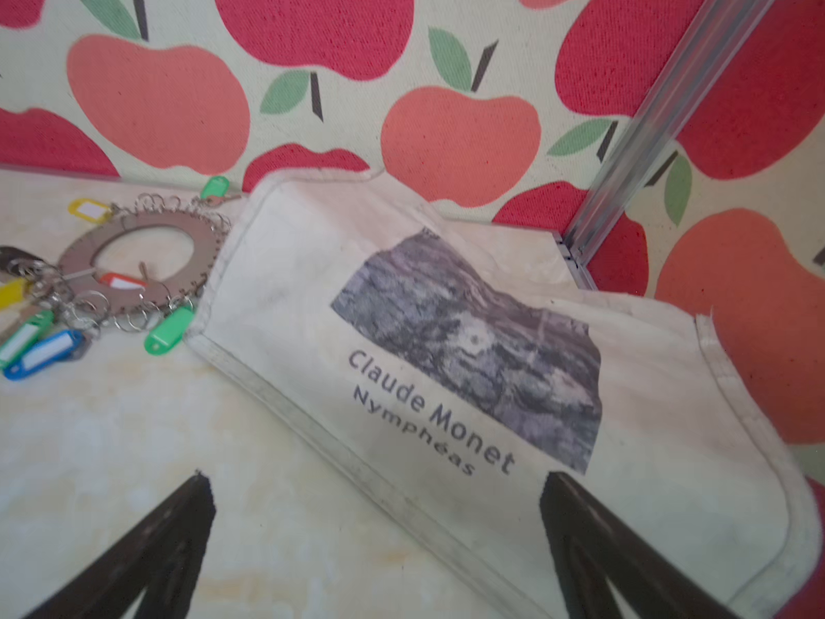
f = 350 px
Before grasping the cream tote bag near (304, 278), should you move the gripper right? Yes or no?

No.

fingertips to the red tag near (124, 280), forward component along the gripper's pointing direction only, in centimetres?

Roughly 22.4cm.

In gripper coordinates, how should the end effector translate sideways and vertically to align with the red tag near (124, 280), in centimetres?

22.4cm left, 4.2cm down.

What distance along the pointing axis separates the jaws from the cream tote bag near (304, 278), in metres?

Roughly 0.150m.

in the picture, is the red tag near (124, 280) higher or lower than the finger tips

Higher.

